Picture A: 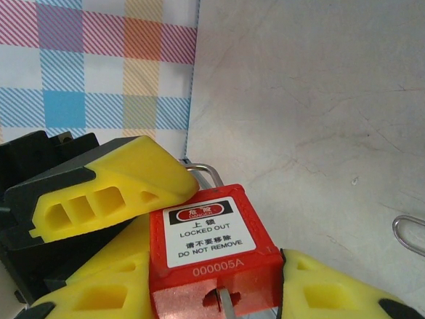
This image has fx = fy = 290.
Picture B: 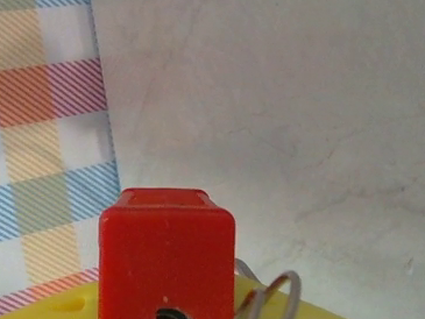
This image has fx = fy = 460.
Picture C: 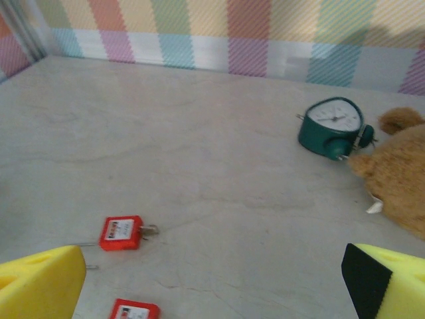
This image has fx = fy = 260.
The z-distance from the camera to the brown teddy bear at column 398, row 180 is 27.6 centimeters.
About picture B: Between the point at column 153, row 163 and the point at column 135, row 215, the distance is 51.6 centimeters.
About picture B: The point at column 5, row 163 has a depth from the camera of 67.1 centimeters.
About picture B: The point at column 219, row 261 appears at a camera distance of 7.0 centimeters.
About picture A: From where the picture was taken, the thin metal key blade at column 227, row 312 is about 7.8 centimeters away.
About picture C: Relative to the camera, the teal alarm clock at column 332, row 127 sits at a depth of 37.1 centimeters.
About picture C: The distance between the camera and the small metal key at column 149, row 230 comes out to 33.7 centimeters.
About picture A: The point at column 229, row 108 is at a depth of 52.3 centimeters.
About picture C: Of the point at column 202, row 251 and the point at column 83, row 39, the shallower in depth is the point at column 202, row 251.
